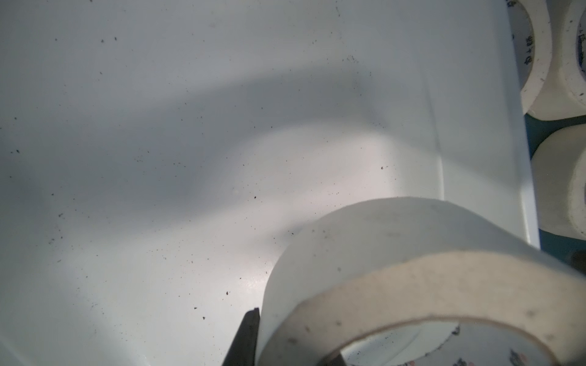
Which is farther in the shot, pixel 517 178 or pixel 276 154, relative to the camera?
pixel 276 154

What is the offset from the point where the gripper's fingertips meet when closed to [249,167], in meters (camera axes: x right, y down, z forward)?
(-0.035, -0.069, 0.079)

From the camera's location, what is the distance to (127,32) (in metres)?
0.15

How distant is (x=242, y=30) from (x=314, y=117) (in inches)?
3.29

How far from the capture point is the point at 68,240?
6.27 inches

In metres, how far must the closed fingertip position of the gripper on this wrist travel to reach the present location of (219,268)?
0.11

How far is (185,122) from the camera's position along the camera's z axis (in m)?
0.16

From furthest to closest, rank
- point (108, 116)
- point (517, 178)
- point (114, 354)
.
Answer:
1. point (114, 354)
2. point (108, 116)
3. point (517, 178)

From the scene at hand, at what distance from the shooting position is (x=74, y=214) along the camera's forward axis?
0.16m

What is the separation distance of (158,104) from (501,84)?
21.7cm

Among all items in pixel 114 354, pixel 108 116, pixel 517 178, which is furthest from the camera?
pixel 114 354

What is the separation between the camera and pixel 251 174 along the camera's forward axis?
176mm

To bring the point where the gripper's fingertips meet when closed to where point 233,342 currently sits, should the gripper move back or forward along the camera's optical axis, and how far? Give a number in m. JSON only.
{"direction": "back", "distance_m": 0.025}

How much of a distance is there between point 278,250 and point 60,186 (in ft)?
0.57

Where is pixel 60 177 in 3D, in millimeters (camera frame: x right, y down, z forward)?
(-171, -10, 153)

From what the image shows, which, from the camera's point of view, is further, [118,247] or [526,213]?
[118,247]

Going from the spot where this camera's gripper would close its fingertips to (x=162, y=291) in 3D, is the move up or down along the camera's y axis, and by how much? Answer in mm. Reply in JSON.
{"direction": "down", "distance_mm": 30}

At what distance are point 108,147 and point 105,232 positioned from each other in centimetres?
6.3

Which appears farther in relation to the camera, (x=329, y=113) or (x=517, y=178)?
(x=329, y=113)

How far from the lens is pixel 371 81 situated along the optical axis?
178 mm

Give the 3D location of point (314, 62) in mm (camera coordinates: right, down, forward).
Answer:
(20, -100, 170)

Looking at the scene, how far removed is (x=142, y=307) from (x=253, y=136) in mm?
167

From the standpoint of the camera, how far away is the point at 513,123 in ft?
0.36

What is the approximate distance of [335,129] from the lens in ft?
0.59

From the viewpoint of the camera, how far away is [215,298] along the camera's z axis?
0.609ft

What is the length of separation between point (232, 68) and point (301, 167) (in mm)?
92

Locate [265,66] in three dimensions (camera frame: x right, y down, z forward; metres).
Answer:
(-0.020, -0.094, 0.165)
